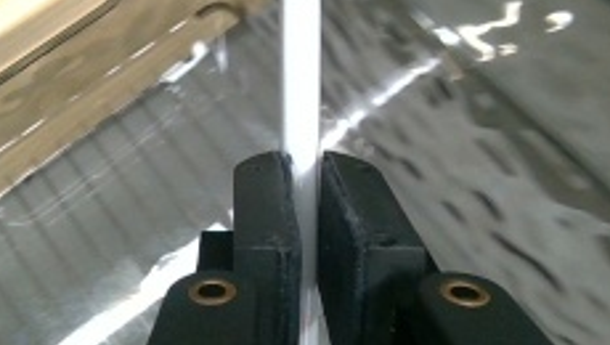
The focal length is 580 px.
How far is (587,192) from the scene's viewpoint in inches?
7.47

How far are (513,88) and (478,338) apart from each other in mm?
154

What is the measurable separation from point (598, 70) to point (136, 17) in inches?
6.13

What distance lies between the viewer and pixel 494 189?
7.41 inches

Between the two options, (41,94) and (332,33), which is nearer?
(41,94)

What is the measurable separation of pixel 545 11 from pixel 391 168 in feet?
0.269

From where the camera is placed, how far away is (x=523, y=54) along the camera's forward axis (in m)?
0.204

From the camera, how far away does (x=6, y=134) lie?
181mm

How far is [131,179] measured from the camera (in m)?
0.185

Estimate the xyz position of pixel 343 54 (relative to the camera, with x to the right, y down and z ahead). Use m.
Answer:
(0.013, -0.041, 0.202)

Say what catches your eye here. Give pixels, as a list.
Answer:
- chopstick (301, 6)

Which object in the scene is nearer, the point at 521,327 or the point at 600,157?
the point at 521,327

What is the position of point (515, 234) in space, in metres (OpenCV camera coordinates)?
(0.064, 0.019, 0.183)

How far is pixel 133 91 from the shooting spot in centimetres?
19.4

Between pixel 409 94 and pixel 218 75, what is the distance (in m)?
0.065

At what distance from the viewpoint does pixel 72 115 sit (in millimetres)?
188

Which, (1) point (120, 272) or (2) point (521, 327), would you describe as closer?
(2) point (521, 327)

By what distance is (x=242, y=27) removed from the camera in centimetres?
20.4
